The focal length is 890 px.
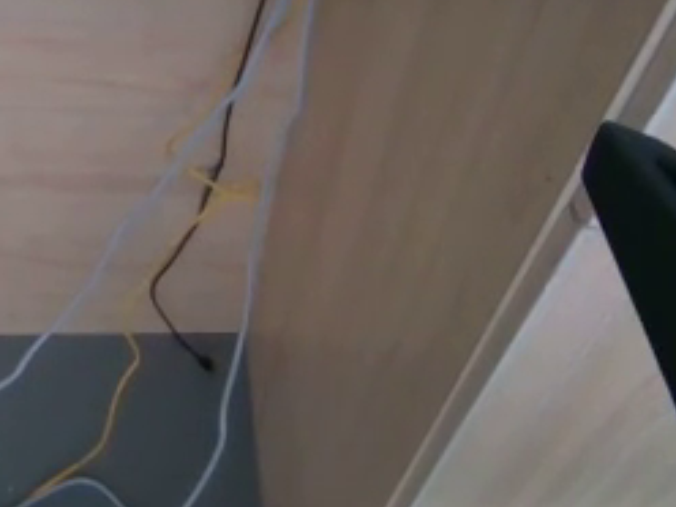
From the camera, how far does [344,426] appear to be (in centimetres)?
82.6

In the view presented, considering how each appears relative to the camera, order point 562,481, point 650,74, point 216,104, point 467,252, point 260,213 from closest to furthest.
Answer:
point 650,74 → point 467,252 → point 562,481 → point 216,104 → point 260,213

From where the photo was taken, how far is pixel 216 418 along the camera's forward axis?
1222 millimetres

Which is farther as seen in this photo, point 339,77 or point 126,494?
point 126,494

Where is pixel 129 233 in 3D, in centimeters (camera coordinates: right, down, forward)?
(-26.5, -2.3, 109.9)

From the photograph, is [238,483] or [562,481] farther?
[238,483]

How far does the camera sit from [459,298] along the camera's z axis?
0.583 metres

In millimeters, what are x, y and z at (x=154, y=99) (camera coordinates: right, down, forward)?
(-200, -164, 936)

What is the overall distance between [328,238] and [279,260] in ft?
0.700

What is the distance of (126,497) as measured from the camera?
114.0 centimetres

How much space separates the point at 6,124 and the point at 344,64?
15.56 inches

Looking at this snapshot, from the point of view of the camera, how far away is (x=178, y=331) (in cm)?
128.1

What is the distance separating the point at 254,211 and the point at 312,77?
0.857 ft

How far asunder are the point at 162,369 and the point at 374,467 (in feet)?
1.864

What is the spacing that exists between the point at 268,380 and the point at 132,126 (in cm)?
36.8

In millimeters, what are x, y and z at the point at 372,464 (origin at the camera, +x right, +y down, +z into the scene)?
(22, 171, 754)

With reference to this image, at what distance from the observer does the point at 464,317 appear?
580mm

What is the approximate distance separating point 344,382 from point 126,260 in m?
0.437

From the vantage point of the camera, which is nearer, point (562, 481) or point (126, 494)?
point (562, 481)

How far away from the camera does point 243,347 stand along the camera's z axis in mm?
1277

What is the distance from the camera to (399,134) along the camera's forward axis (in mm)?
666

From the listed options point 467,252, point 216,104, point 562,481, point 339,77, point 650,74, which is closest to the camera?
point 650,74

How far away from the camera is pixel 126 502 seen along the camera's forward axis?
3.734ft
